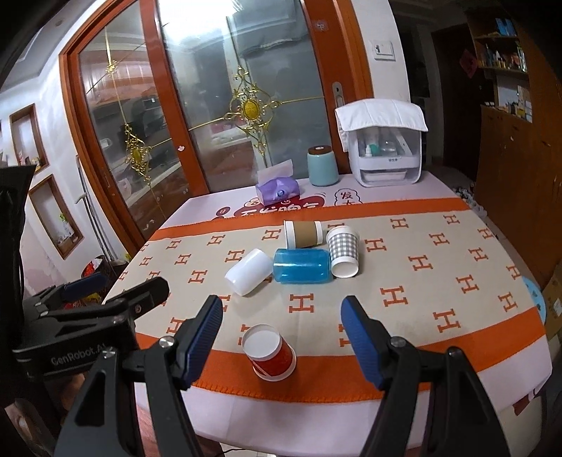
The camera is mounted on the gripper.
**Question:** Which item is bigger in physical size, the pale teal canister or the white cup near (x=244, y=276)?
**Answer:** the pale teal canister

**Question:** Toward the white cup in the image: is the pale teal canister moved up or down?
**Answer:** down

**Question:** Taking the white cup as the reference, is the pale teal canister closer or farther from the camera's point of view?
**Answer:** farther

